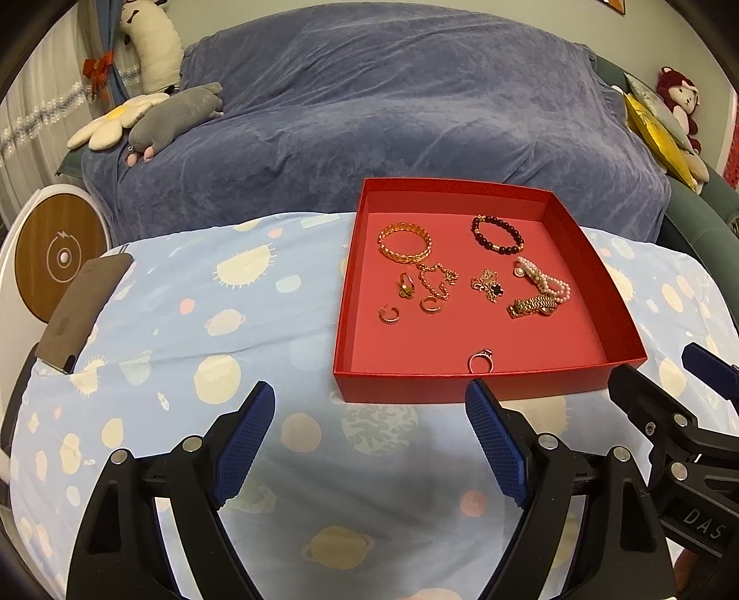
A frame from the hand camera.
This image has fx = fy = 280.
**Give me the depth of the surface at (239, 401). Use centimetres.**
About 19.6 cm.

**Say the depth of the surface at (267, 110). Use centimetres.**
The depth is 79.5 cm.

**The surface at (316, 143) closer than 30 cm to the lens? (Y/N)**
N.

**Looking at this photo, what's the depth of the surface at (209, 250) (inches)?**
That's 12.1 in.

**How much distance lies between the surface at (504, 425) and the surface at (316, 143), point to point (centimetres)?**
I'd say 74.4 cm.

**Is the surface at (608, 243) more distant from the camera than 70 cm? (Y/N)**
N.

